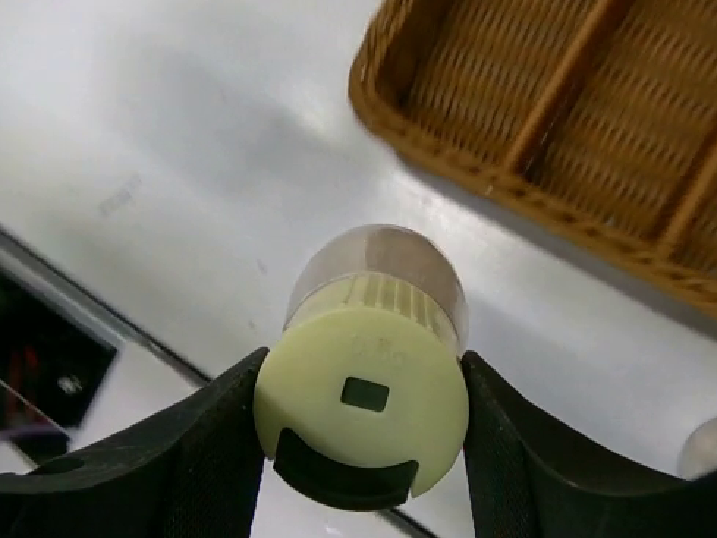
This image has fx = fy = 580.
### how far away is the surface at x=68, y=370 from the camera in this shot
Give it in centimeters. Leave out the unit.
42.8

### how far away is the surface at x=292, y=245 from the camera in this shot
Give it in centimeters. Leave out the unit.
38.8

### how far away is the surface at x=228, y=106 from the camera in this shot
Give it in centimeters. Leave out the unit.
40.6

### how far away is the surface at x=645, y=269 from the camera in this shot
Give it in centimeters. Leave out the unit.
26.9

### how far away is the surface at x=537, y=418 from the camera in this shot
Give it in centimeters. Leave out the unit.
9.6

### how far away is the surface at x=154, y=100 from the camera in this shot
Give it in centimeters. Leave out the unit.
42.3

